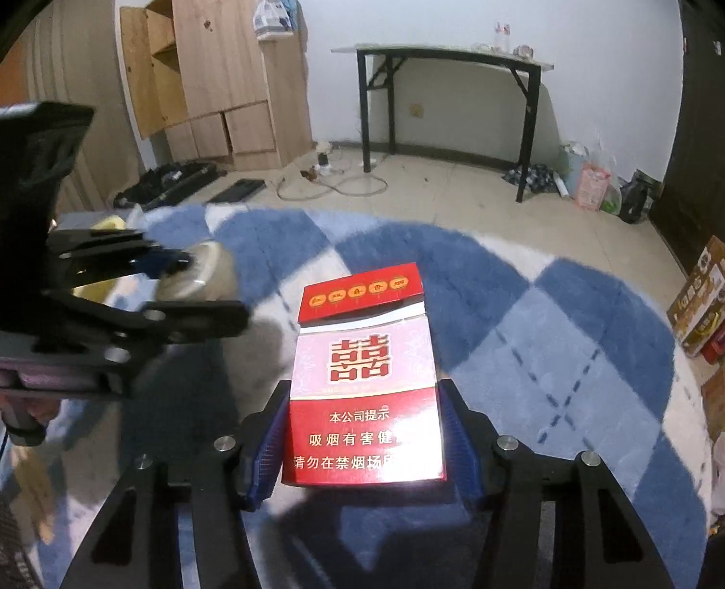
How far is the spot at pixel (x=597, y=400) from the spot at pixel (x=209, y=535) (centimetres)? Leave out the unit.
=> 17.0
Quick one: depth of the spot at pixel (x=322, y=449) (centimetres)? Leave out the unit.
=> 10.0
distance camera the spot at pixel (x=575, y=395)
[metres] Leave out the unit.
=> 0.118
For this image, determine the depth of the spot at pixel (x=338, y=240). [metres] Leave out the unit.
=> 0.229
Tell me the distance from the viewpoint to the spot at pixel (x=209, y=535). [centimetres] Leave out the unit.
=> 4.2
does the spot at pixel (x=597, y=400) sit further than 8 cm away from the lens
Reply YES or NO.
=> YES.
